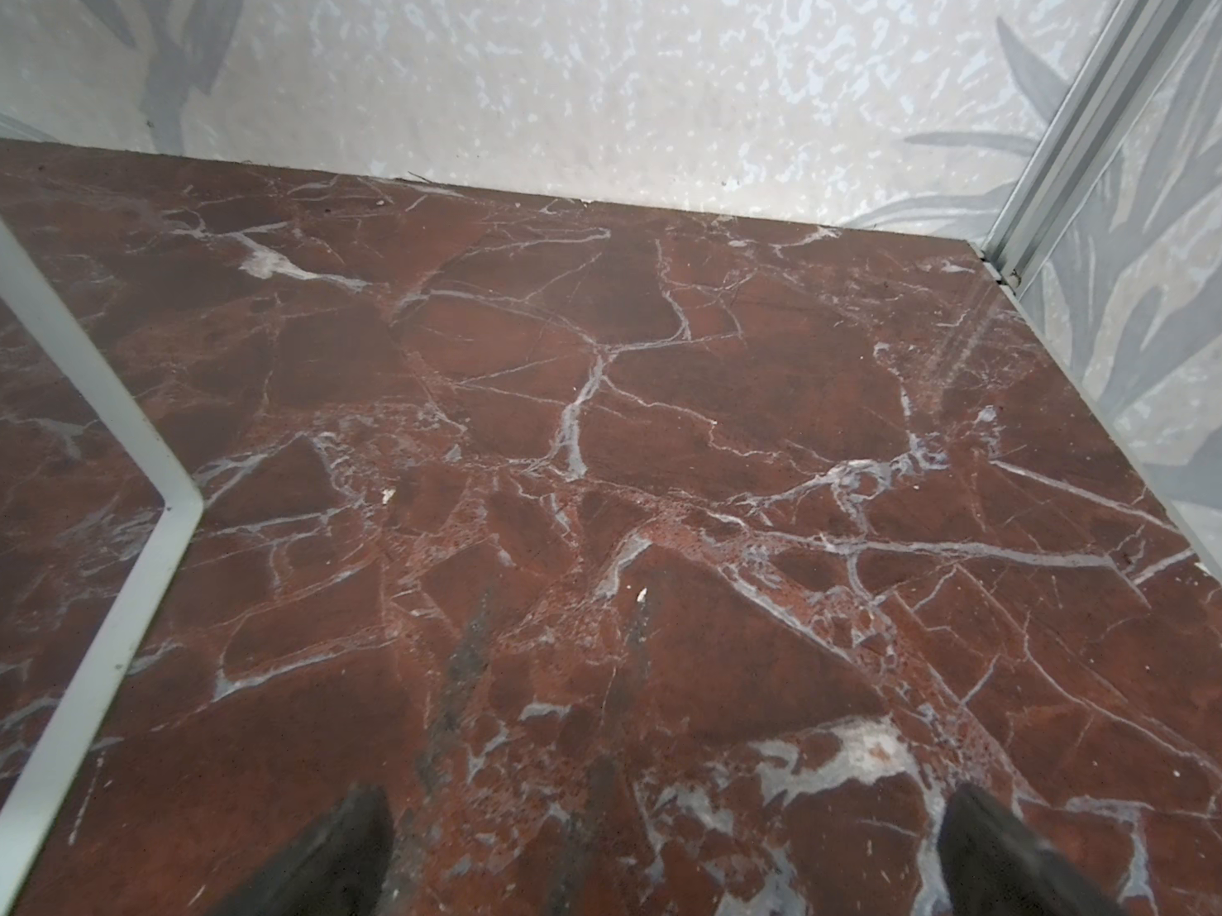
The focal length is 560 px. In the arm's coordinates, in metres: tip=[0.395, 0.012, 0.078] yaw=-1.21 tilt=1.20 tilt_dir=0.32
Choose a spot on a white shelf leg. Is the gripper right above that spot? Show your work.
White shelf leg: at (133, 613)
Where the gripper would land: (623, 886)
Gap right in the picture ≈ -0.153 m
Gap up in the picture ≈ 0.064 m
Picture right, in the arm's axes = (cos(yaw), sin(yaw)) = (cos(-1.21), sin(-1.21)) = (0.353, -0.936)
Picture up, in the arm's axes = (-sin(yaw), cos(yaw)) = (0.936, 0.353)
Move = gap right × picture right + gap up × picture up = -0.153 × (0.353, -0.936) + 0.064 × (0.936, 0.353) = (0.006, 0.166) m
Goal = tip + move = (0.395, 0.012) + (0.006, 0.166) = (0.401, 0.178) m
Length of the move = √(0.006² + 0.166²) = 0.166 m
Lined up (within 0.02 m)? 0.166 ≥ 0.02, so no
